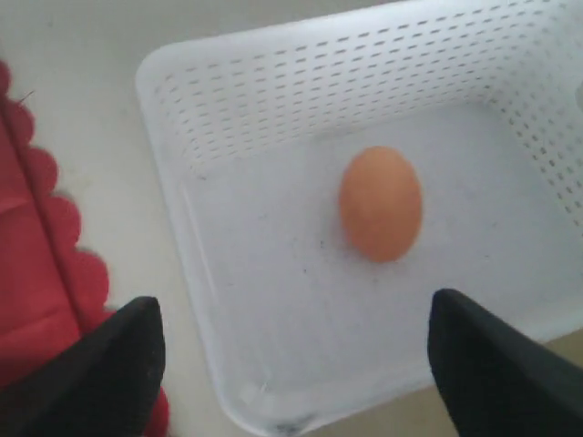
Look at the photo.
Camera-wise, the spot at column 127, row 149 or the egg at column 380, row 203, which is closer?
The egg at column 380, row 203
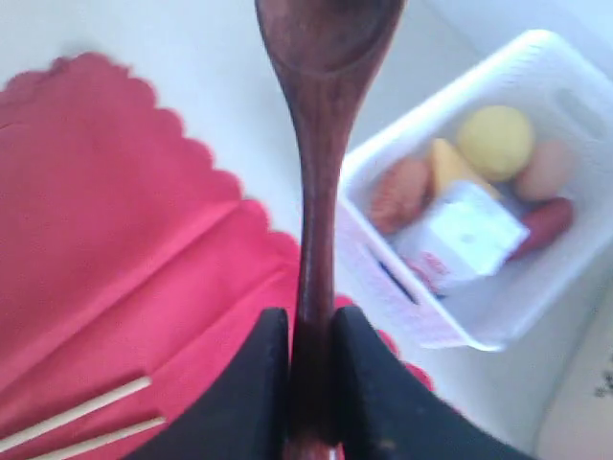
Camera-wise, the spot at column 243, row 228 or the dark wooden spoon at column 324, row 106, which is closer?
The dark wooden spoon at column 324, row 106
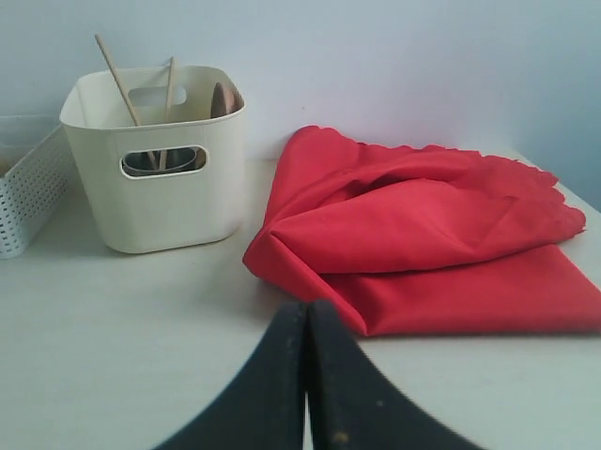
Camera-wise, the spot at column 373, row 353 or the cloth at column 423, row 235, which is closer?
The spot at column 373, row 353
